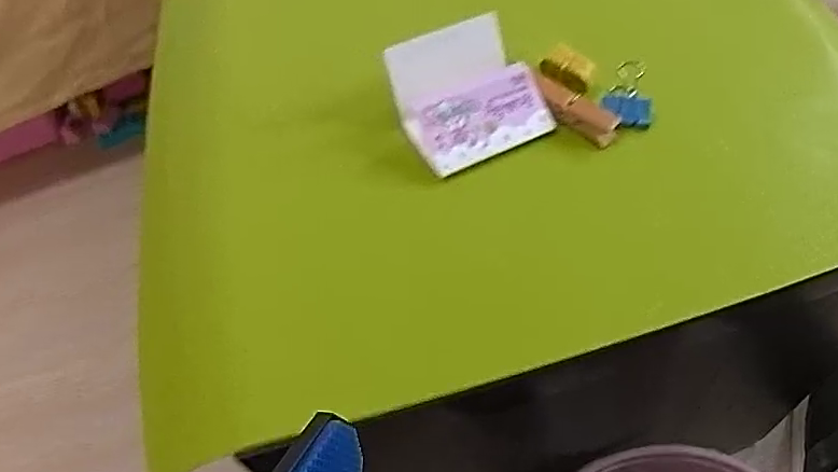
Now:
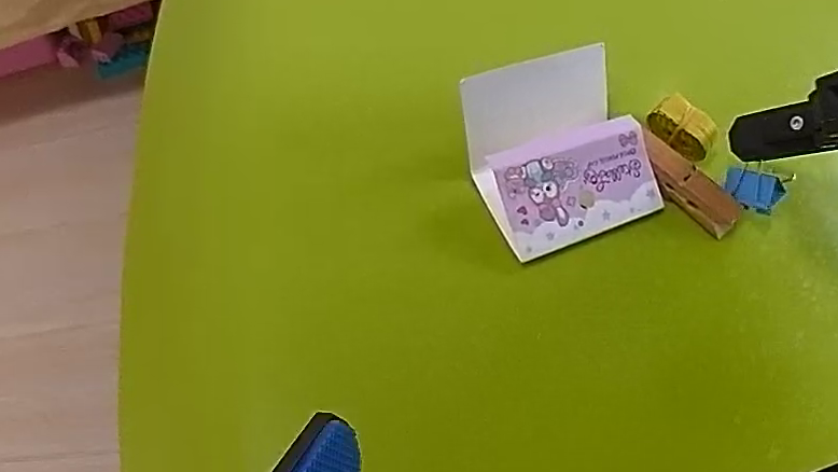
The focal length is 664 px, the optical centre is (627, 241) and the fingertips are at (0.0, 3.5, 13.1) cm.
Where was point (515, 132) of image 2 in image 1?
[432, 85]
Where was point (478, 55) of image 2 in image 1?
[402, 35]
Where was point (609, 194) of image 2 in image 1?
[508, 121]
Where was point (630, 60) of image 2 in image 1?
[527, 29]
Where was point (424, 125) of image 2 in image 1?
[367, 99]
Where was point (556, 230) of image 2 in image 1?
[466, 150]
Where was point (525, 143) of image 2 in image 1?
[439, 91]
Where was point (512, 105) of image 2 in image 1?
[427, 64]
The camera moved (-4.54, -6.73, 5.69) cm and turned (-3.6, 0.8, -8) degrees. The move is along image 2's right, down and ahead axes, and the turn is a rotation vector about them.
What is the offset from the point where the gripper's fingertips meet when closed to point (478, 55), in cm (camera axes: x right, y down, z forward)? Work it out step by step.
Match in image 1: (402, 35)
Lens distortion: too large to triangulate
Depth by eye: about 28.8 cm
Right of the camera: about -6.8 cm
Down from the camera: about -8.5 cm
From the fingertips = (right, down, depth) - fingertips = (-6.8, -8.5, 28.8) - (0.0, 3.5, 13.1) = (-6.8, -12.0, 15.7) cm
Between the fingers? no
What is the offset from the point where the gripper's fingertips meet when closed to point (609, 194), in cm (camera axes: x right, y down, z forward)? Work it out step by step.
Match in image 1: (508, 121)
Lens distortion: small
Without the rotation = (508, 121) rotated by (3.6, -0.8, 8) degrees = (518, 61)
Shift in y = 61 - 194 = -133 px
Pixels from centre = 61 - 241 = -180 px
Depth = (focal length * move down - pixels from centre * move ahead) / shift = (664 * (-6.73) - (-180) * 5.69) / (-133) = (-4468.72 - (-1024.2)) / (-133) = -3444.52 / (-133) = 25.9 cm
Right of the camera = (x - centre x) * depth / focal length = (609 - 627) * 25.9 / 664 = -0.7 cm
Down from the camera = (y - centre y) * depth / focal length = (194 - 241) * 25.9 / 664 = -1.8 cm
From the fingertips = (right, down, depth) - fingertips = (-0.7, -1.8, 25.9) - (0.0, 3.5, 13.1) = (-0.7, -5.3, 12.8) cm
Between the fingers? no
